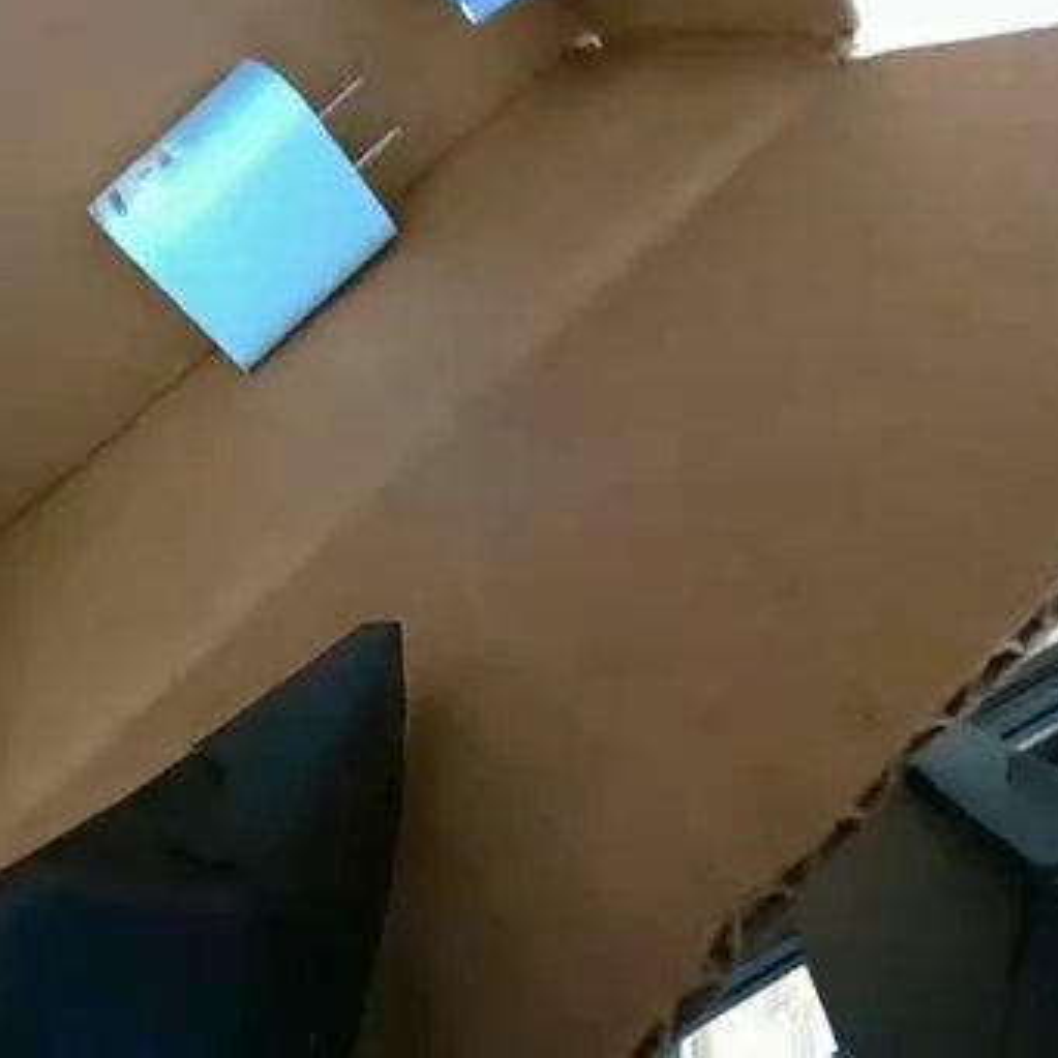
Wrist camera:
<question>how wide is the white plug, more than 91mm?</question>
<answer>No</answer>
